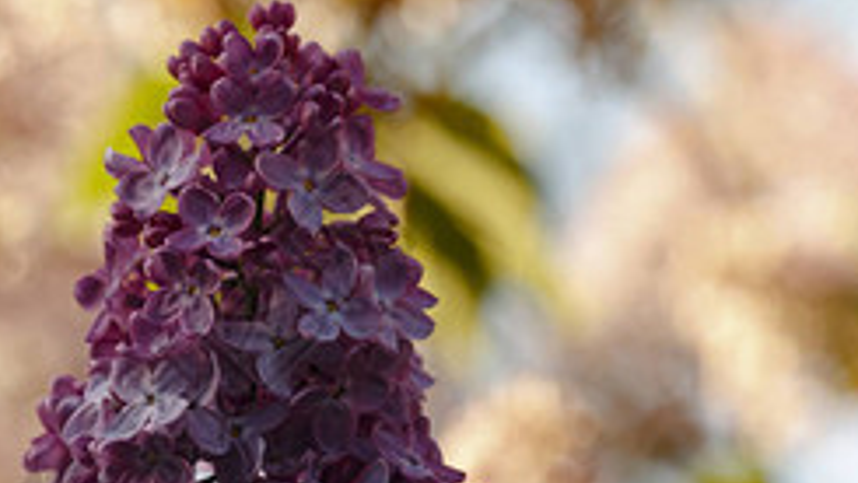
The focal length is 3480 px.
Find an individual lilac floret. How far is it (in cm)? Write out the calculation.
Location: (155, 166)
Edge pixels: (120, 197), (190, 134)
Span in the image = √((190 − 120)² + (197 − 134)²) = 94 px
True span ≈ 1.5 cm
Depth = focal length × true span ÷ span in the image = 3480 × 1.5 ÷ 94 = 55.5 cm
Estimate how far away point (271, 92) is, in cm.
56.8
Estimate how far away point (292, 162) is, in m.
0.562
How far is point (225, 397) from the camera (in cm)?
55.3
